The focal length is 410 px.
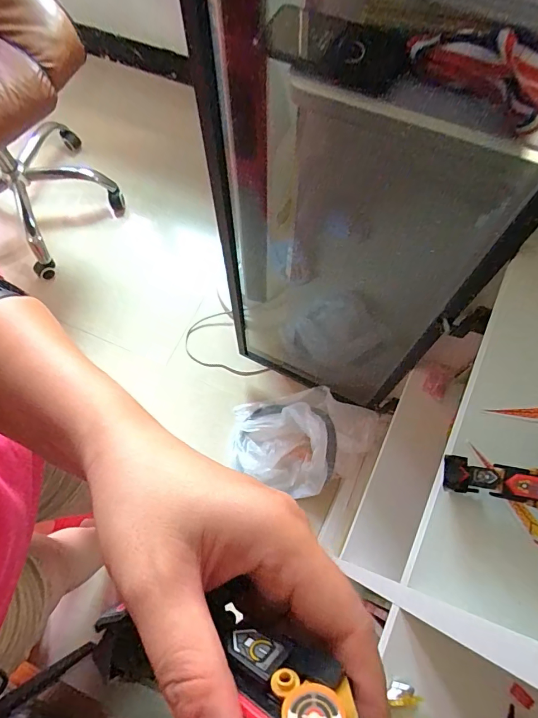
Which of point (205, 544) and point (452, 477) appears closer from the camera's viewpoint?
point (205, 544)

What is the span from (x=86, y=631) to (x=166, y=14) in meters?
1.59

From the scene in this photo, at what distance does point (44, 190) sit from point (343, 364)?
100.0 centimetres

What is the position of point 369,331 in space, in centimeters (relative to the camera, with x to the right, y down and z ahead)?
(25.9, -6.1, 108.7)

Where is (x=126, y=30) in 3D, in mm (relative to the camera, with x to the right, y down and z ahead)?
(-435, -979, 1352)

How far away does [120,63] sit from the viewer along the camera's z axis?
143.3 cm

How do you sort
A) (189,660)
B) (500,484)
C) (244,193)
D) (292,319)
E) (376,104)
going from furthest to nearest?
(292,319)
(244,193)
(376,104)
(500,484)
(189,660)

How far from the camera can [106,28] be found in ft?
4.58

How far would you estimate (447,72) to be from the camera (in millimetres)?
415

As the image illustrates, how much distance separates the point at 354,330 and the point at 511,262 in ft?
2.09

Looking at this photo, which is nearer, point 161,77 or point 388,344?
point 388,344

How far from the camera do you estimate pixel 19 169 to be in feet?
3.92

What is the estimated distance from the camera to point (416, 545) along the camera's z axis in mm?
356

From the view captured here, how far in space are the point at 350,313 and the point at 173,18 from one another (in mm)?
923

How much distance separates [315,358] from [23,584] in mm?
815

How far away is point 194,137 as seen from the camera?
1.37m

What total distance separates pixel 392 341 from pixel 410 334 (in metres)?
0.05

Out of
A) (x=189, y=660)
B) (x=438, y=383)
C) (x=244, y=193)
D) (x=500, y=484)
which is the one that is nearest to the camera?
(x=189, y=660)

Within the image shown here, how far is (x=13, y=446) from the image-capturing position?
0.42m

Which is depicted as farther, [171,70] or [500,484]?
[171,70]

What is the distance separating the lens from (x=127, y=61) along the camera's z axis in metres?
1.44

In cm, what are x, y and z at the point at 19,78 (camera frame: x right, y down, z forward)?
(-49.7, -54.8, 87.0)

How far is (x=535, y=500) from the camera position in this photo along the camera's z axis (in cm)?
30.7
